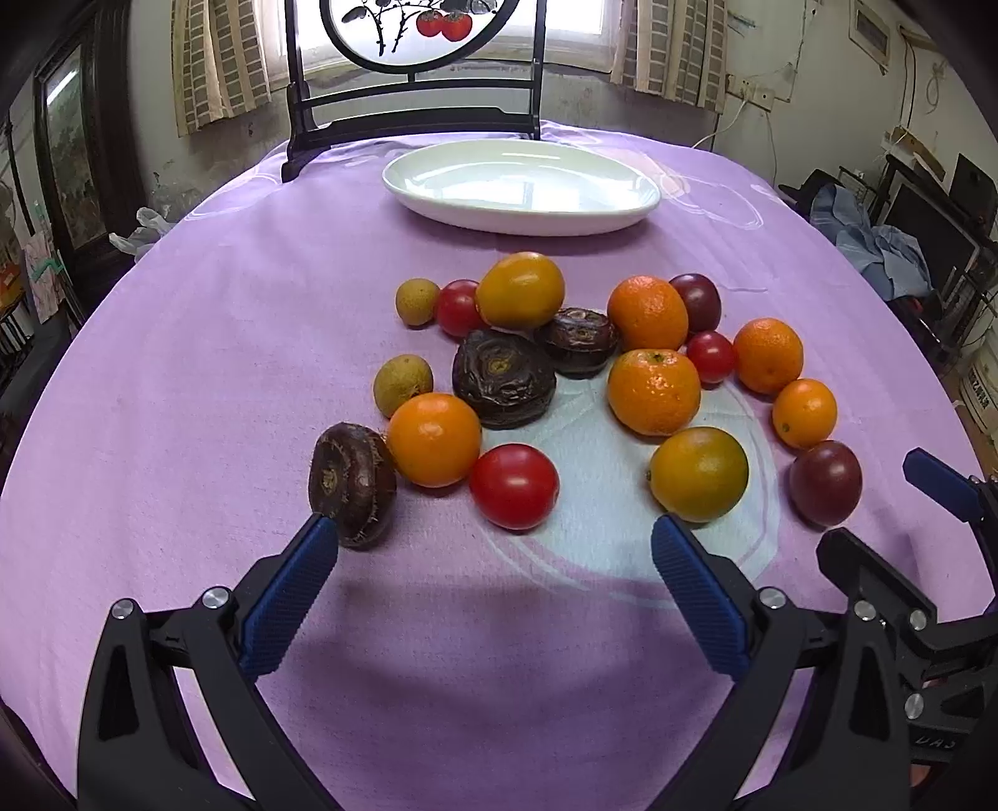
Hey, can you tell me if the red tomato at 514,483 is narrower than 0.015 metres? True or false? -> False
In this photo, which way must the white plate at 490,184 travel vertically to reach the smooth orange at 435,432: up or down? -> down
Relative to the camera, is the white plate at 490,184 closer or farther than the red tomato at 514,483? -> farther
